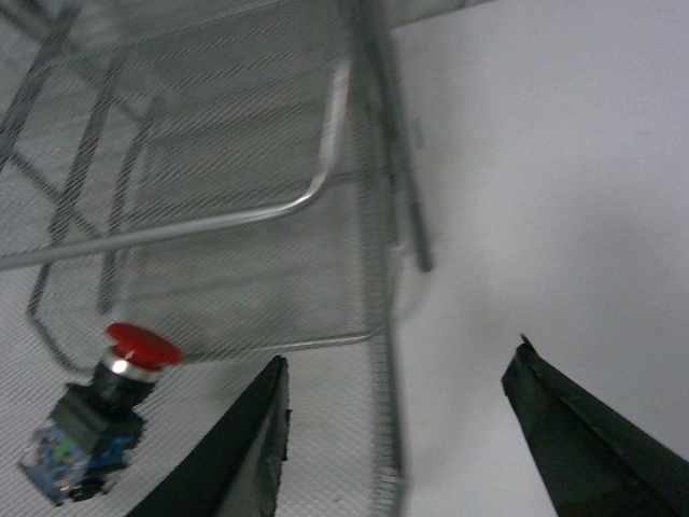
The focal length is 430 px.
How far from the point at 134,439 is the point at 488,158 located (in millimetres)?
308

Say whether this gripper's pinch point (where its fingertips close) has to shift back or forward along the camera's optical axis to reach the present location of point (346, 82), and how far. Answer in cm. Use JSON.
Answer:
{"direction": "forward", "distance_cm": 6.0}

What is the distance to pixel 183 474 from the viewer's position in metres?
0.065

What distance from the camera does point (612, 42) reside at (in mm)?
367

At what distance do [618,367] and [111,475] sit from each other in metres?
0.281

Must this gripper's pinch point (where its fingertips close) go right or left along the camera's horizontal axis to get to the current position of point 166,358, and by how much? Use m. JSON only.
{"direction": "left", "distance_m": 0.094}

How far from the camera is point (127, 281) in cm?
36.4

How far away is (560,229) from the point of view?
302mm

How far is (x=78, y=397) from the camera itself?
0.196m

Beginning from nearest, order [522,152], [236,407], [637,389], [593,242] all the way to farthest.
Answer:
[236,407] → [637,389] → [593,242] → [522,152]

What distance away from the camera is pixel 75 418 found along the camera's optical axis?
193 millimetres

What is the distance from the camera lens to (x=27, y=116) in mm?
260

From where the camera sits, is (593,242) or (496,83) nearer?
(593,242)

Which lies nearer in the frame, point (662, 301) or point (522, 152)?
point (662, 301)

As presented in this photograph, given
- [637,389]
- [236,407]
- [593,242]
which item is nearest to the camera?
[236,407]

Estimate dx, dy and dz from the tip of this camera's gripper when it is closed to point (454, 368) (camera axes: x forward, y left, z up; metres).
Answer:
(0.176, -0.063, -0.045)

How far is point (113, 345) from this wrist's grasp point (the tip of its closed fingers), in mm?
154

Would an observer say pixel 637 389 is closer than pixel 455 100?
Yes

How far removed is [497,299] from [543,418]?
21.5 centimetres

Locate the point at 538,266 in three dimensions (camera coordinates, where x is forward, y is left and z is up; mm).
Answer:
(293, -133, -2)

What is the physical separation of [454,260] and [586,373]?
10.9cm

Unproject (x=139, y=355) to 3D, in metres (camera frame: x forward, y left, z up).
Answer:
(0.197, 0.095, -0.043)

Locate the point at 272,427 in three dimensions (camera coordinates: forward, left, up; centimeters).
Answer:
(8.4, 1.4, -3.2)

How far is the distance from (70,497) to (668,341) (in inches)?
12.76

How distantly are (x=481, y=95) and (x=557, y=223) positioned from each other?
144mm

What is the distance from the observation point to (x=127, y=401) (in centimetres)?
20.0

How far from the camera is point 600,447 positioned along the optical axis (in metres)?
0.068
